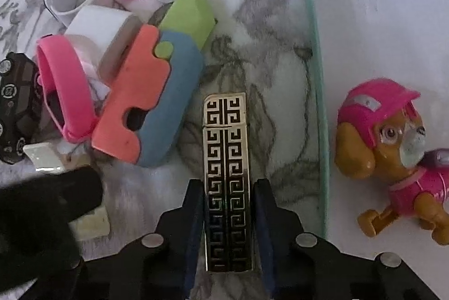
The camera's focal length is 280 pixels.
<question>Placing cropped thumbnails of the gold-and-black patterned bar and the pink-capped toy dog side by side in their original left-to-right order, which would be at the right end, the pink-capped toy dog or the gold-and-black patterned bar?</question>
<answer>The pink-capped toy dog.</answer>
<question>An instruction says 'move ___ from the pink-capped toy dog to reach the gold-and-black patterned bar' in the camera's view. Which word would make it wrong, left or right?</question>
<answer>Right.</answer>
